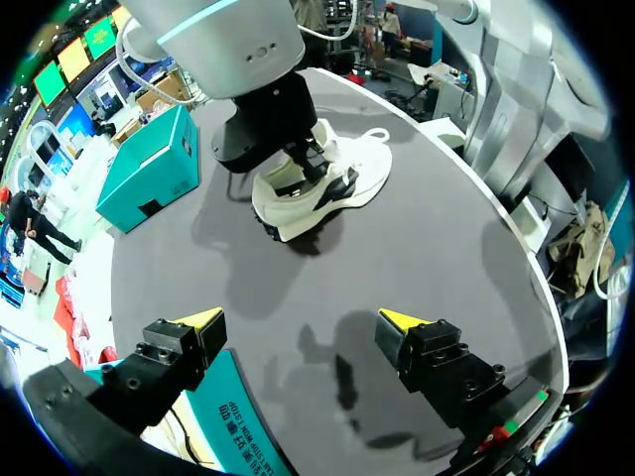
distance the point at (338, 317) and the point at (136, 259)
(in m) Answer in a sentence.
In the real scene, the point at (338, 317) and the point at (136, 259) are separated by 0.507 m, point to point.
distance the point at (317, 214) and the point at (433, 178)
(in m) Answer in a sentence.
In the real scene, the point at (317, 214) and the point at (433, 178) are separated by 0.280 m, point to point.
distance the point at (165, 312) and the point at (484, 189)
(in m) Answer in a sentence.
In the real scene, the point at (165, 312) and the point at (484, 189) are separated by 0.765 m, point to point.
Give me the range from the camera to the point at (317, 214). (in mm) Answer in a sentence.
From the lens, the point at (317, 214) is about 362 mm away.
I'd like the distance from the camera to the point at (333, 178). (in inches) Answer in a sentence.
In camera coordinates, the point at (333, 178) has a depth of 12.7 in.
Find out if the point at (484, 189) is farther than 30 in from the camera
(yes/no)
no
